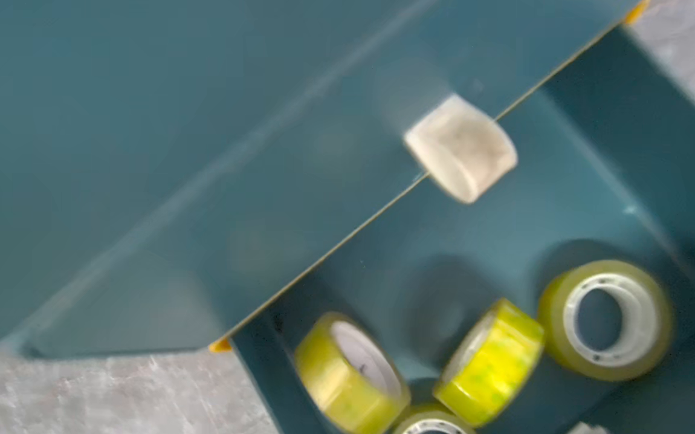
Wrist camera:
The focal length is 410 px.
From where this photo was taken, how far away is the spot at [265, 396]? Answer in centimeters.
14 cm from the camera.

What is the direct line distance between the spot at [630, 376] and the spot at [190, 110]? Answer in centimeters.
The distance is about 19 cm.

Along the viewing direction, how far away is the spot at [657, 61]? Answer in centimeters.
Roughly 15 cm.

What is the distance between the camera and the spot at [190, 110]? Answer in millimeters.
About 52 mm.

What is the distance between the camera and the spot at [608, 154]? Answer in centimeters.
About 20 cm.

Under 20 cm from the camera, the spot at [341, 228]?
yes

